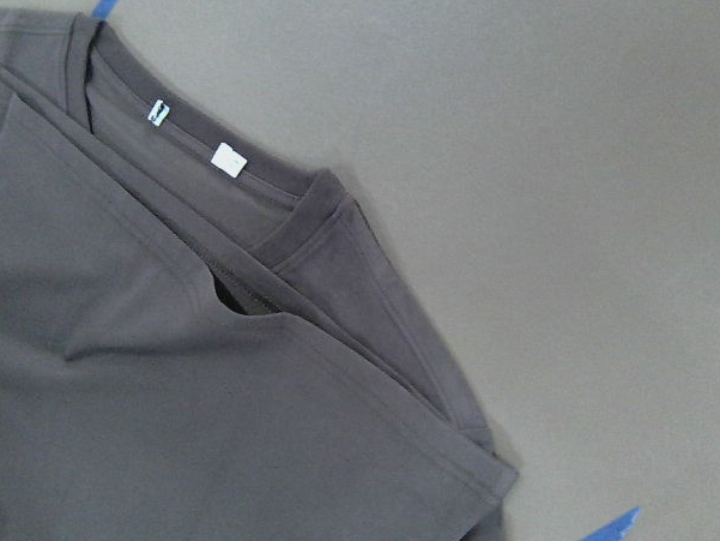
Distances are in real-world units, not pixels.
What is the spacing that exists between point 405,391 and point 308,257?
0.089 metres

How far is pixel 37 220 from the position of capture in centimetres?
34.7

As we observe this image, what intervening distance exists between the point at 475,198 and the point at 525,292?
52 millimetres

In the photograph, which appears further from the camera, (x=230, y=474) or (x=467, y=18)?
(x=230, y=474)

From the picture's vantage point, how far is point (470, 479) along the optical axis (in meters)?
0.287

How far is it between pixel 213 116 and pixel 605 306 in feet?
0.748

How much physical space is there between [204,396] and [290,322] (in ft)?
0.215

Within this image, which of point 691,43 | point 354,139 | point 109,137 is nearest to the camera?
point 691,43

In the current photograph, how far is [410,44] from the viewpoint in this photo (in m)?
0.272

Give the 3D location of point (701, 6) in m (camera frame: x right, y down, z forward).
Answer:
(0.143, -0.111, 0.232)

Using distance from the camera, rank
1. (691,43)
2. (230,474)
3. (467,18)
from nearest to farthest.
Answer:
(691,43), (467,18), (230,474)

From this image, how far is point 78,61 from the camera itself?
0.332 metres

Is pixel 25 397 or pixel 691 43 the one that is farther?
pixel 25 397

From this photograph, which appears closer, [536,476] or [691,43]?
[691,43]

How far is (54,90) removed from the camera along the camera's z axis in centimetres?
34.0

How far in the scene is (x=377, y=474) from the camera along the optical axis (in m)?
0.292

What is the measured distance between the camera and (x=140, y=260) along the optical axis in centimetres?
31.8

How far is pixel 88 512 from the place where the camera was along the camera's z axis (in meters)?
0.334

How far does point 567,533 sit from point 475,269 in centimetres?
14.0

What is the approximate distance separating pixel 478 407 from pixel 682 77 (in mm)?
177

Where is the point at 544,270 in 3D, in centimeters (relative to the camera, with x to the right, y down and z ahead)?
(8.8, 0.0, 26.6)

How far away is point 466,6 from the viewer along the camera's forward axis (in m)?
0.261

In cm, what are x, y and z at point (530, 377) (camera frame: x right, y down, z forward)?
(8.4, 5.3, 27.5)
